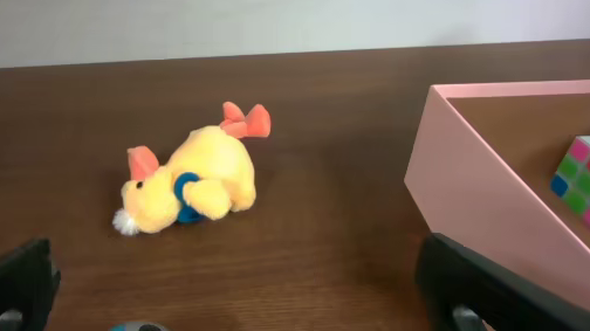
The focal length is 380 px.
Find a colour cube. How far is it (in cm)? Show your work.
Location: (583, 178)
Edge pixels: (582, 136), (582, 216)
Size in pixels = 216 − 136 = 80 px
Real size ≈ 6.8 cm
Depth = focal length × real size ÷ size in pixels = 380 × 6.8 ÷ 80 = 32.3 cm
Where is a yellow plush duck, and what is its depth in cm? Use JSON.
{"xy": [183, 191], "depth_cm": 29.8}
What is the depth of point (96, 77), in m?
0.574
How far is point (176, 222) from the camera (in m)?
0.326
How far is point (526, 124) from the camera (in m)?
0.318
